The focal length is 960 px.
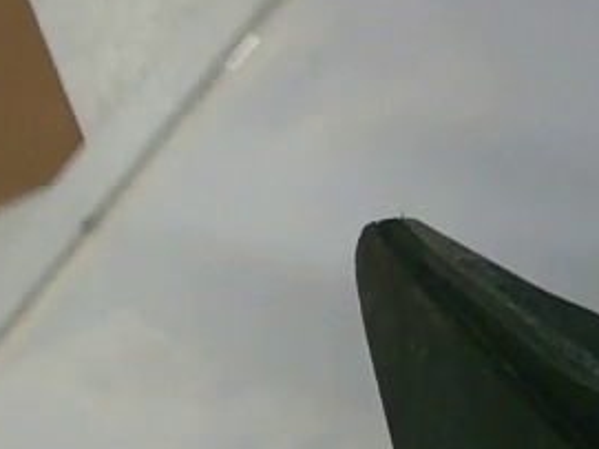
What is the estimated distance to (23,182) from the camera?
1.132 ft

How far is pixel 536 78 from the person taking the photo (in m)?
0.312

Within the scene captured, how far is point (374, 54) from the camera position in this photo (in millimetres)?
321

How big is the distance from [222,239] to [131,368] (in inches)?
2.19

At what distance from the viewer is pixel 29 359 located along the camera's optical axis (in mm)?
346

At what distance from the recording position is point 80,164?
341 mm

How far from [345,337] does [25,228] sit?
4.77 inches

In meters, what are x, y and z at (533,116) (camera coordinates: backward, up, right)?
(-0.313, 0.034, 0.071)

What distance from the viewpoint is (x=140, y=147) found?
1.105 feet

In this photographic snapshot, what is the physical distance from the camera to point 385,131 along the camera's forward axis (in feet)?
1.053

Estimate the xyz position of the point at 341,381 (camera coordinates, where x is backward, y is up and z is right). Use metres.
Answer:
(-0.327, -0.050, 0.012)

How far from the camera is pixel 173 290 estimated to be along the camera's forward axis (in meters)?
0.334

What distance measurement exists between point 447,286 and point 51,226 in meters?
0.249

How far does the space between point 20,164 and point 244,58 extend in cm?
9.2

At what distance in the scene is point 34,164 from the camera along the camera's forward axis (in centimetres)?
34.4

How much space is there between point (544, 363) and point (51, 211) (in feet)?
0.898

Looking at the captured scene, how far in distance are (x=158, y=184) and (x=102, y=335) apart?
5.7cm

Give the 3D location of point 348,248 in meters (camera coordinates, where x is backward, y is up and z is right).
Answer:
(-0.324, -0.007, 0.014)
